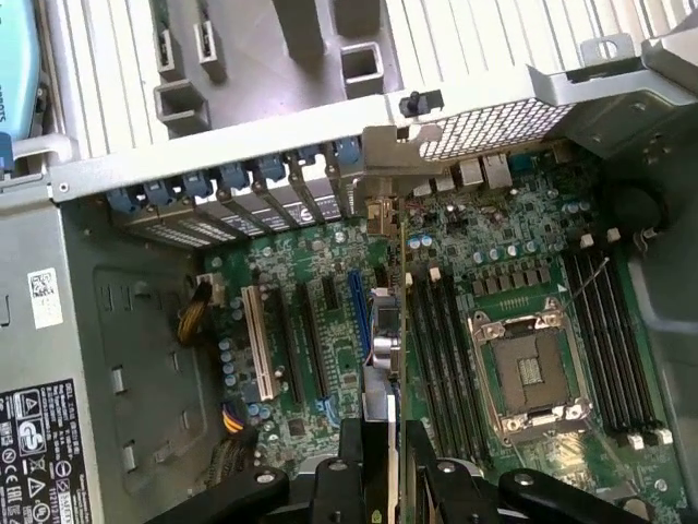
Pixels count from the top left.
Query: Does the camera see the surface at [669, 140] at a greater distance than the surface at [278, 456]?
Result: nope
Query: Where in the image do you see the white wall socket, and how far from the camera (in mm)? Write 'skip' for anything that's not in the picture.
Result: skip
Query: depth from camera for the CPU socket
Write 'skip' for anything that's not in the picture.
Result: 321 millimeters
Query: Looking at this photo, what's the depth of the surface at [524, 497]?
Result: 86 millimeters
